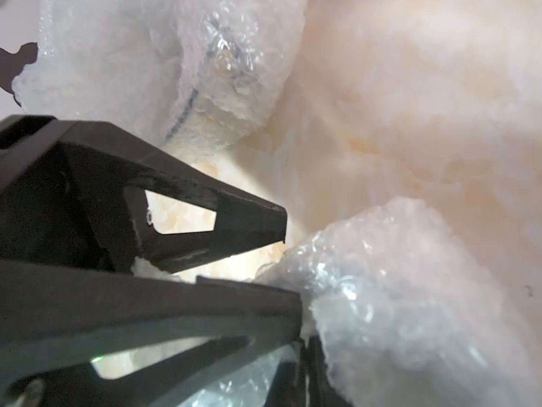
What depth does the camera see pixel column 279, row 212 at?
About 0.122 m.
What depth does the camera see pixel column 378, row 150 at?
About 0.127 m.
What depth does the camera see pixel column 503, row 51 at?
About 0.094 m.
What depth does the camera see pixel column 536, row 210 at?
About 0.086 m.
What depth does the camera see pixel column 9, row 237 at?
About 0.085 m.
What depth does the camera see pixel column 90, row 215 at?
About 0.119 m.
